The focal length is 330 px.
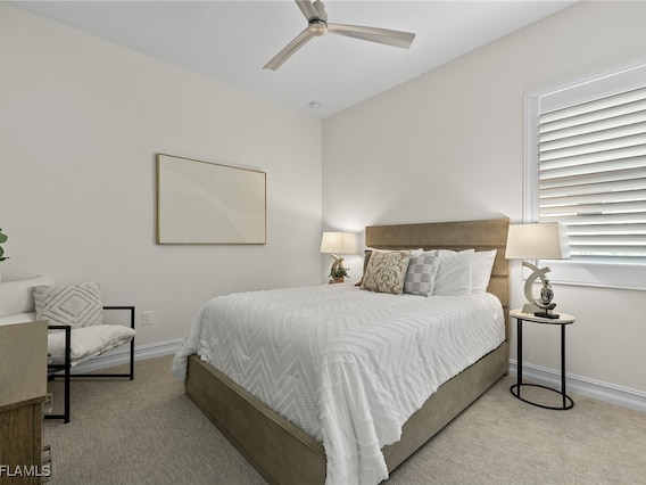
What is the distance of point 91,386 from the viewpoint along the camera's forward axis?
2.64 m

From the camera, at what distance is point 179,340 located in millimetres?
3491

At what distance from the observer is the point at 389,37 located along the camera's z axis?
2.18 meters

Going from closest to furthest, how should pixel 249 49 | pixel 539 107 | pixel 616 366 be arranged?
pixel 616 366, pixel 539 107, pixel 249 49

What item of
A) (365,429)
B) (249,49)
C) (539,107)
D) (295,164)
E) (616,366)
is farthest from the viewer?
(295,164)

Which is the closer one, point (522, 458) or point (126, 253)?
point (522, 458)

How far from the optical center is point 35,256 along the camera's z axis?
9.01 ft

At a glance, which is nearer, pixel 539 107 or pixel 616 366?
pixel 616 366

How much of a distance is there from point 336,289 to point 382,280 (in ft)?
1.41

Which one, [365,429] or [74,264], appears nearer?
[365,429]

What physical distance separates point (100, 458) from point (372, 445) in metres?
1.47

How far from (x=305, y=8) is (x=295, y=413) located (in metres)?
2.22

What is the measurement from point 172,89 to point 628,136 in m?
3.93

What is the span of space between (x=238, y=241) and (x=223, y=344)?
197 centimetres

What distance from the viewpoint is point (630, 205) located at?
219 centimetres

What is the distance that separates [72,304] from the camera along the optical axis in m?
2.61

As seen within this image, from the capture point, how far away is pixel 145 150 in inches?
129

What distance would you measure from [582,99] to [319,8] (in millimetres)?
2051

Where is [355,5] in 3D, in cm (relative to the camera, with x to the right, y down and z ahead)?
(25, -179, 249)

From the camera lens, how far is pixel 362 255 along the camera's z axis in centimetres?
421

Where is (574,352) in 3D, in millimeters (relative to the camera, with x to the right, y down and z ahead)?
(1924, 837, 2442)

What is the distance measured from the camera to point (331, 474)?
1210 millimetres

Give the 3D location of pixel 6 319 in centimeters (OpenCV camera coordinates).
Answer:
(-215, 52, 235)
